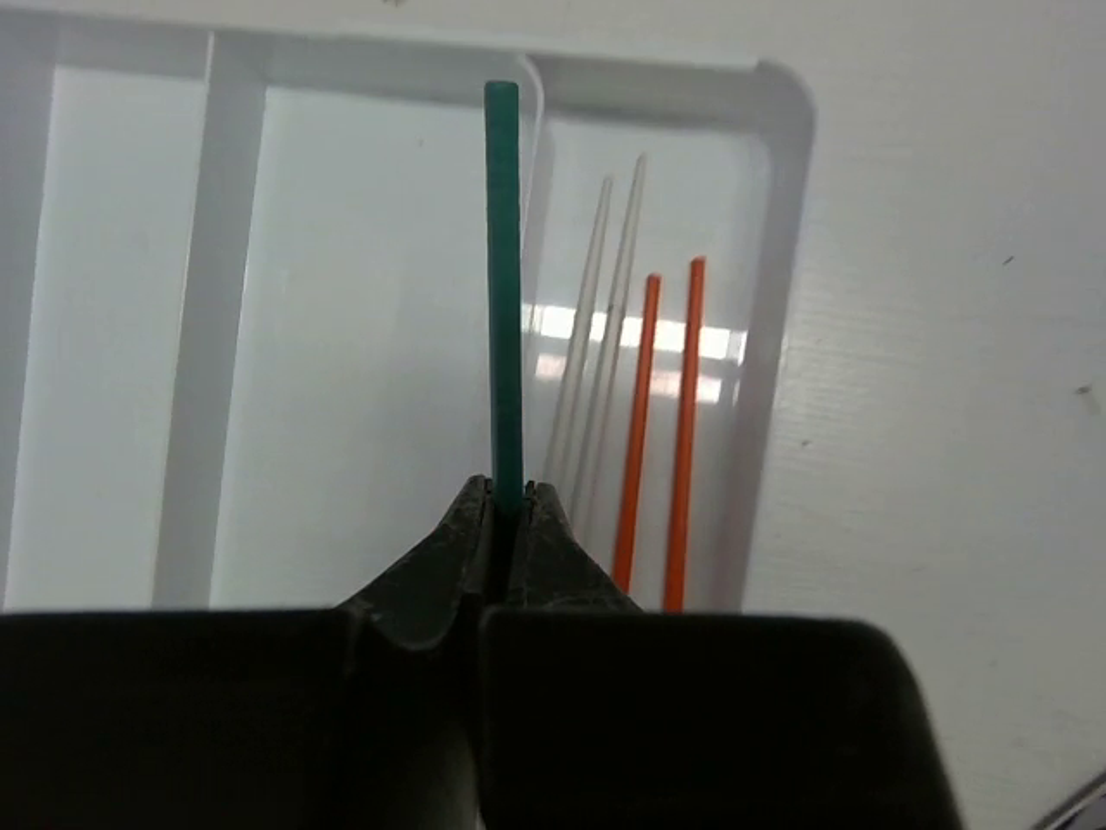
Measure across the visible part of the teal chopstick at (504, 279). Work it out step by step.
True size ≈ 7.4 cm
Edge pixels: (500, 81), (509, 515)
Size in the image = √((509 - 500)² + (515 - 81)²) = 434 px
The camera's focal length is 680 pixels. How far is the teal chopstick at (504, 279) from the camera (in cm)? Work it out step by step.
Depth = focal length · true size / size in the image = 680 · 7.4 / 434 = 11.6 cm
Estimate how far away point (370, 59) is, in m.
0.205
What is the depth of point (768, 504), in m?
0.224
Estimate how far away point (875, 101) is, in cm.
21.5
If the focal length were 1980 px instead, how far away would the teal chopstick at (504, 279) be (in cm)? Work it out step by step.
Depth = focal length · true size / size in the image = 1980 · 7.4 / 434 = 33.8 cm
